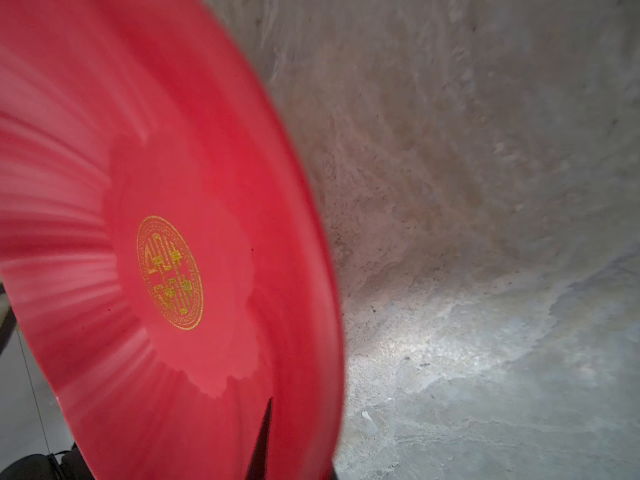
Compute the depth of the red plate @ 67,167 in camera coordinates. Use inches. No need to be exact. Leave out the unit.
6
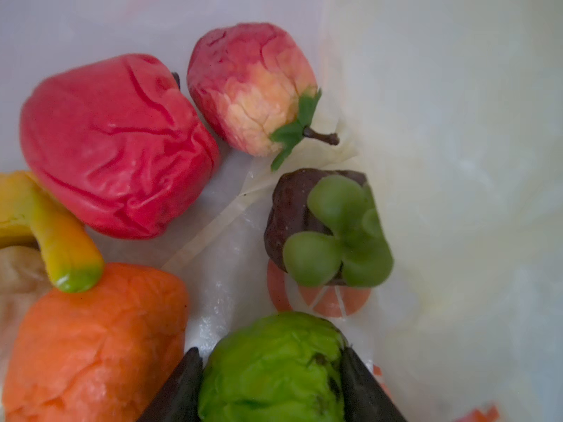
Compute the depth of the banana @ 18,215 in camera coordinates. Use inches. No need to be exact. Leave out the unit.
4
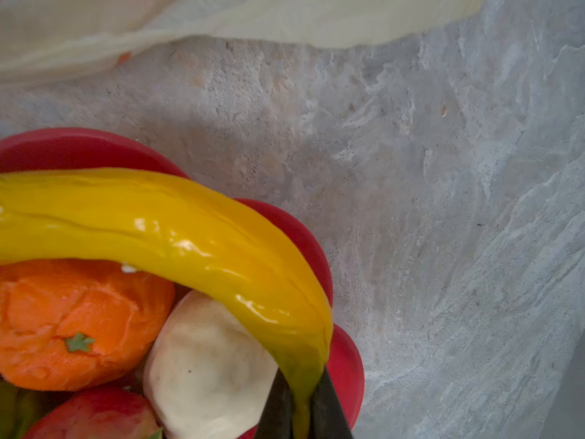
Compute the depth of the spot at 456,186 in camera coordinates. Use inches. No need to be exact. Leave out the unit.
9
